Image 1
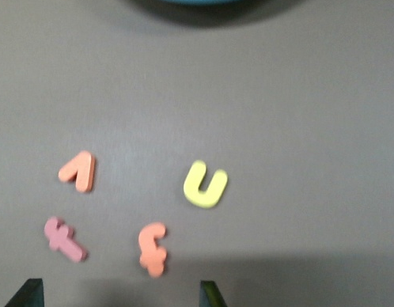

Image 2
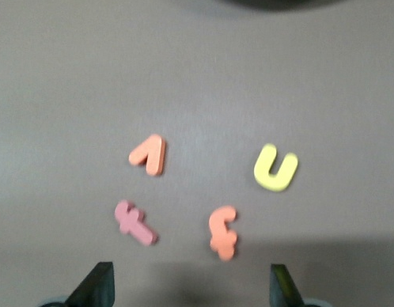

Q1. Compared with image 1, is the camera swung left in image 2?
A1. Yes

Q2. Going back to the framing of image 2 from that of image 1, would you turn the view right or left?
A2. Left

